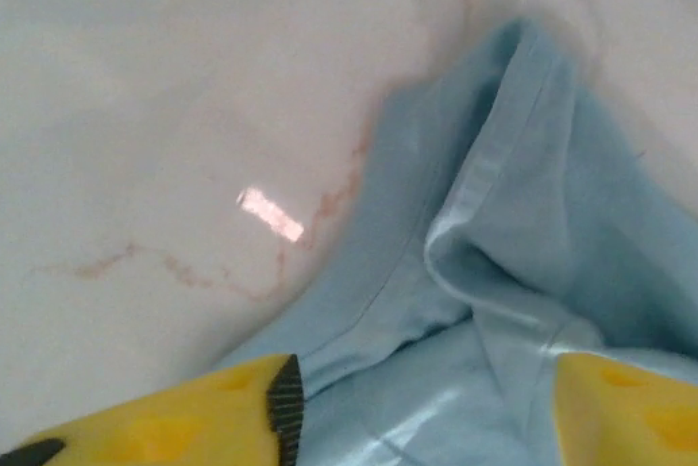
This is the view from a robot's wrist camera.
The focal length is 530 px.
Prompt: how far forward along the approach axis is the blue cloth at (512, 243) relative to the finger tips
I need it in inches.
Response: 2.4 inches.

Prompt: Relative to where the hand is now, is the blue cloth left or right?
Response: Right.

